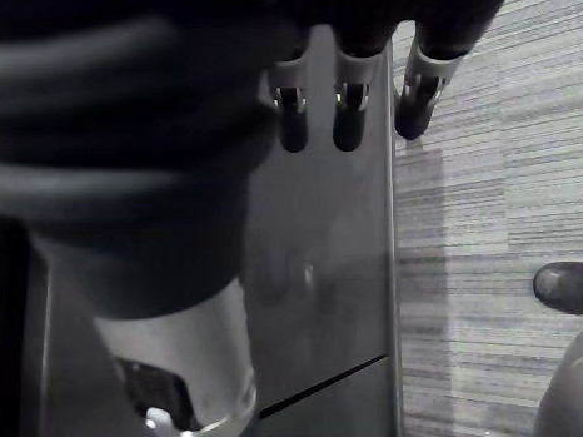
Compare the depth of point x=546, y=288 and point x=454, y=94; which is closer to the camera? point x=546, y=288
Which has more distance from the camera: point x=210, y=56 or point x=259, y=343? point x=259, y=343
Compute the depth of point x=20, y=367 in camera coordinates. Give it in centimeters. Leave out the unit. 12.3
